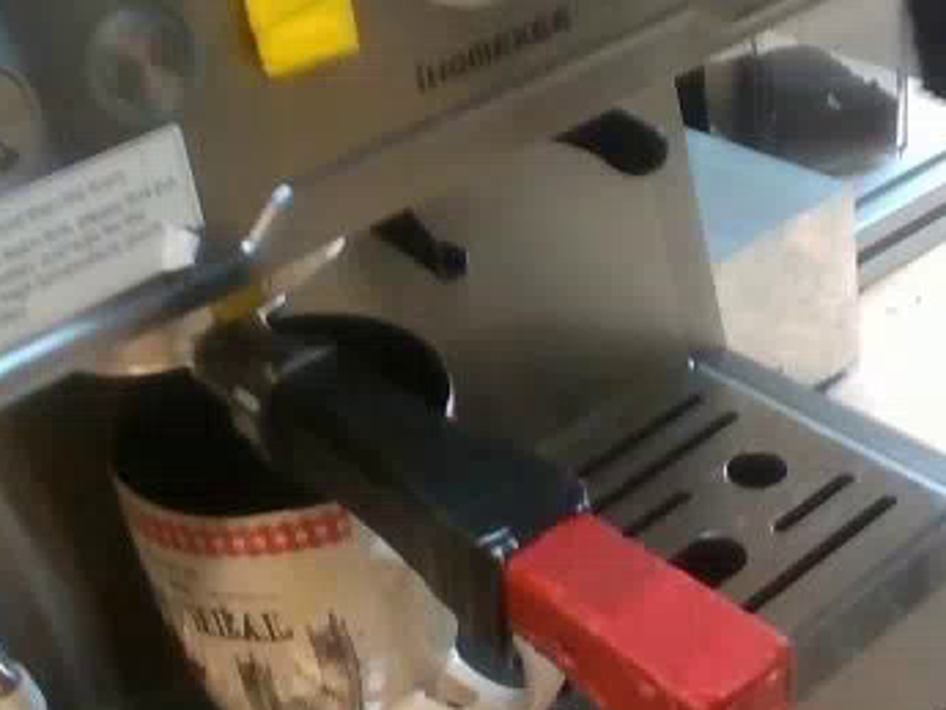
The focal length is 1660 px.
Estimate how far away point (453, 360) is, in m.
0.52
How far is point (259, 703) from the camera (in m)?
0.39
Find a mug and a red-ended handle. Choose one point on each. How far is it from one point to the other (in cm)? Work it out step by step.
Mug: at (300, 620), depth ≈ 37.6 cm
Red-ended handle: at (678, 667), depth ≈ 25.3 cm
Difference across the image ≈ 7.5 cm
Depth difference = 37.6 - 25.3 = 12.3 cm
Straight-line distance = √(difference across the image² + depth difference²) = √(7.5² + 12.3²) = 14.4 cm
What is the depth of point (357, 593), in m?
0.38
